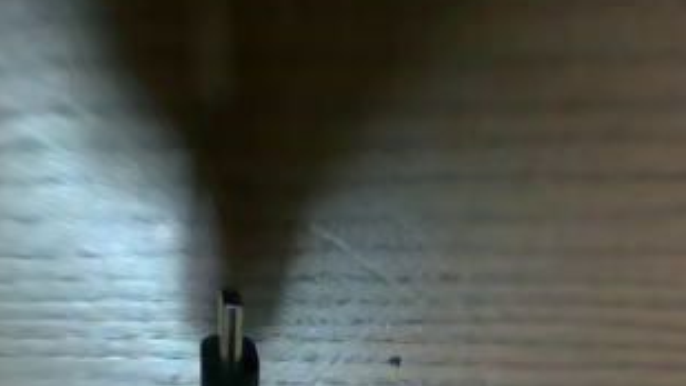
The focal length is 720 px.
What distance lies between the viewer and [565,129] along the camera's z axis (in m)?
0.092

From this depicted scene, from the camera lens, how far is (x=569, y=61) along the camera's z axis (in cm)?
8.7

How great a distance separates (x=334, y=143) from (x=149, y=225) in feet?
0.084

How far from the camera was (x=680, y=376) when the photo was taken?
4.56 inches

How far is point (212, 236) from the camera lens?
9.3 centimetres

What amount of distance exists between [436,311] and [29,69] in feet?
0.206

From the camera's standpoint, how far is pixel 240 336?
10.0 cm

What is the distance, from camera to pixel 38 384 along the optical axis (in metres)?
0.103

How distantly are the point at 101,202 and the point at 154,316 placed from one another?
20 millimetres

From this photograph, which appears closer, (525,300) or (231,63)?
(231,63)

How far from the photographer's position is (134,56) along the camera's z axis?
3.13 inches

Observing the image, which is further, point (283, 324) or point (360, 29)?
point (283, 324)

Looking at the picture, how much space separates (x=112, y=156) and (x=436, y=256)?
0.145 feet

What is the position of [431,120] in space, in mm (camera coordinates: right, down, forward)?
(10, -8, 88)

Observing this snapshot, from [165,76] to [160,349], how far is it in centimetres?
4.2

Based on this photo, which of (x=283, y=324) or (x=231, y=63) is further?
(x=283, y=324)

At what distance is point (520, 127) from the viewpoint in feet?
0.297

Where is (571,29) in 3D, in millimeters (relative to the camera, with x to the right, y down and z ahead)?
(24, -17, 85)

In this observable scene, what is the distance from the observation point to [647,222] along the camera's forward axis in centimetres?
10.0

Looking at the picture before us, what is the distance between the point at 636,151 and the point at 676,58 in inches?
0.45

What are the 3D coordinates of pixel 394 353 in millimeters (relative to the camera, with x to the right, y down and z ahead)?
(7, 24, 108)
